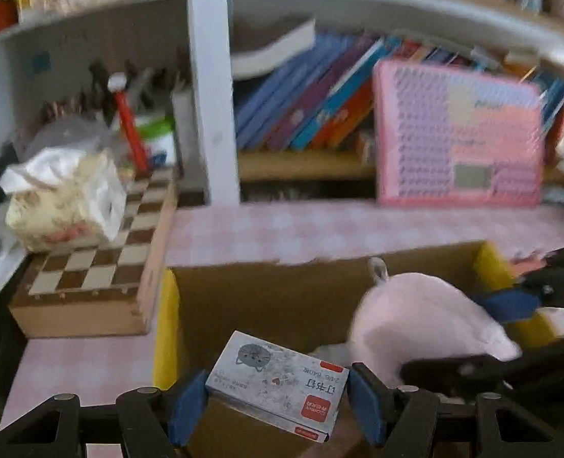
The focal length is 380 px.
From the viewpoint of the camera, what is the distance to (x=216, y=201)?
527 millimetres

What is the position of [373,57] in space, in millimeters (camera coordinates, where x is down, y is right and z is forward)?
(-256, 133, 513)

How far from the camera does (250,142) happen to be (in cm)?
57.3

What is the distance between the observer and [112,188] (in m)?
0.382

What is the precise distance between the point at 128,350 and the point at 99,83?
428 mm

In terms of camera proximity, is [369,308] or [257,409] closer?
[257,409]

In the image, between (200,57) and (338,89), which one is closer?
(200,57)

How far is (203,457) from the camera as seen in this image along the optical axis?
8.92 inches

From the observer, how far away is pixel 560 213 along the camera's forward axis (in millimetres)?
551

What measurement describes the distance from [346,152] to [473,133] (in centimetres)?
20.3

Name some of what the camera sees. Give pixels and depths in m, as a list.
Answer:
- chessboard case [96, 275]: 0.332 m
- pink toy tablet [458, 133]: 0.515 m
- open cardboard box [165, 337]: 0.191 m
- plush [422, 321]: 0.175 m
- floral tissue box [68, 204]: 0.332 m
- small grey staple box [279, 390]: 0.133 m

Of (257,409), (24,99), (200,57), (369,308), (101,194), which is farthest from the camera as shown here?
(24,99)

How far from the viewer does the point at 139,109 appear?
55.8 centimetres

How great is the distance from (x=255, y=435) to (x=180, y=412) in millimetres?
180

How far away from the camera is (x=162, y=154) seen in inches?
21.36

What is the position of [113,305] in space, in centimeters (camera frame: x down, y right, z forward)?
(6.4, -14.9, 30.9)

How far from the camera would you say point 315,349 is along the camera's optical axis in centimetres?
29.1

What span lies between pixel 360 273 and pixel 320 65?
38.0cm
